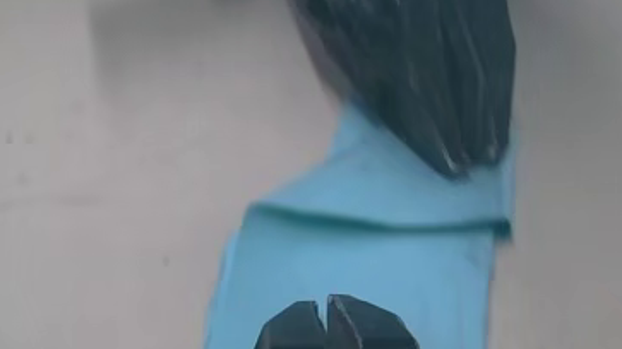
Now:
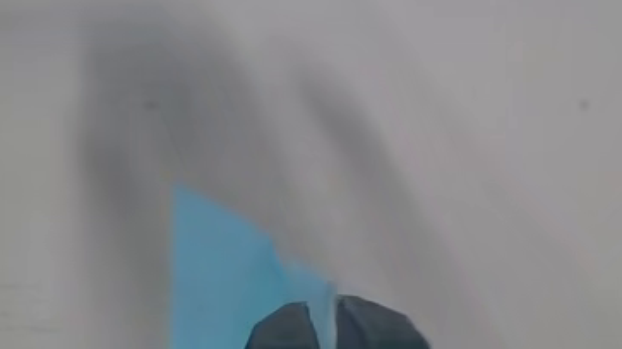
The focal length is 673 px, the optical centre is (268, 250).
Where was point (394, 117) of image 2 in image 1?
out of view
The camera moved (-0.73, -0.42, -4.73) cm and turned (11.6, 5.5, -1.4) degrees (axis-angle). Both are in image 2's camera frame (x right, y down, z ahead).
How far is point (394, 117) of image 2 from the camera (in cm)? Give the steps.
Match in image 1: out of view, so can't triangulate
Depth ≈ 22.6 cm
